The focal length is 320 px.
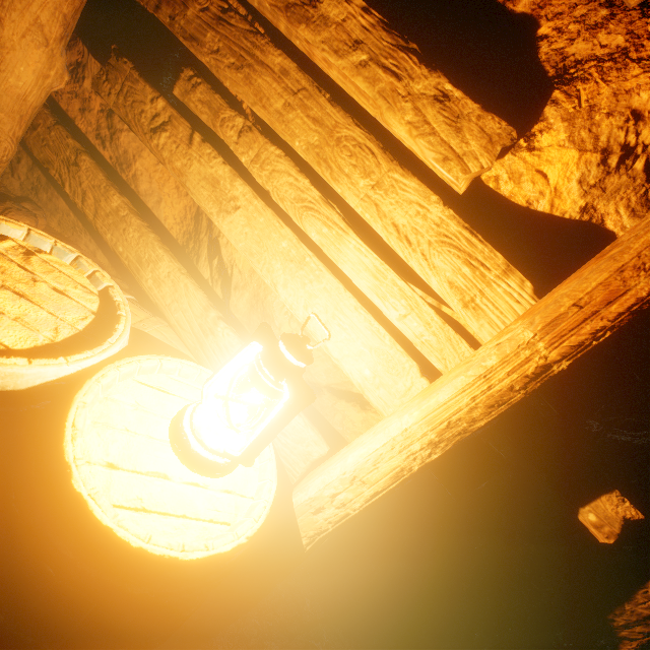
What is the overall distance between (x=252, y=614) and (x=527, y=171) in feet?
8.08

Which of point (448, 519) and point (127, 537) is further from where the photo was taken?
point (448, 519)

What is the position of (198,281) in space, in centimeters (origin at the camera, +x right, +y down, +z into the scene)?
(-87, -30, 222)

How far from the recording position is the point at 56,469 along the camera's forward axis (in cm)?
63

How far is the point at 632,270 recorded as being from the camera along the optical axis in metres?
0.80

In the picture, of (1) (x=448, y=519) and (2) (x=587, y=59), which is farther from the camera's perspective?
(1) (x=448, y=519)

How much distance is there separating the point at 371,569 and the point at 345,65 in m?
2.56

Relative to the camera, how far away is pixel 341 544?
203cm

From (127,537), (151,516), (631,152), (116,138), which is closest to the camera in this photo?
(127,537)

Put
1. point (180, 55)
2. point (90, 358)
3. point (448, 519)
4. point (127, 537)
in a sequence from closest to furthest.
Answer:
point (127, 537) < point (90, 358) < point (448, 519) < point (180, 55)

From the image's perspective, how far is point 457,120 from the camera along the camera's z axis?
3.74 ft

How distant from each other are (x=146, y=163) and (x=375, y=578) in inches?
123

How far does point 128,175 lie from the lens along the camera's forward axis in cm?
237

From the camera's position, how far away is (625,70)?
3.31 feet

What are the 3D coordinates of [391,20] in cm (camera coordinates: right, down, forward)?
(27, -126, 134)

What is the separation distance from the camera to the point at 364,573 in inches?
77.3

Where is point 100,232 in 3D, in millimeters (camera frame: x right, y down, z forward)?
(-1217, -503, 1758)

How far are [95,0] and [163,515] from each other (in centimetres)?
324

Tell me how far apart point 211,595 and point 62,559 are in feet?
3.04

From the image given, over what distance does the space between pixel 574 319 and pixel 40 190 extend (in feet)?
11.7

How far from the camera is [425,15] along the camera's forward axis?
4.27 ft

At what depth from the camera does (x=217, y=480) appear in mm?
888

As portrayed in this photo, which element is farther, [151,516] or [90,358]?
[90,358]
